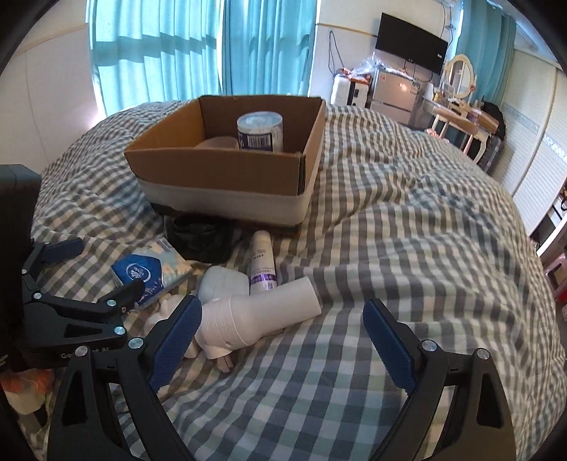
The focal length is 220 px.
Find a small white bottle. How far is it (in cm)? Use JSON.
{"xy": [262, 268], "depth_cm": 21.3}
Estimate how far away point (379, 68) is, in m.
1.304
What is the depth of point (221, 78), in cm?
177.7
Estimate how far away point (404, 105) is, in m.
1.452
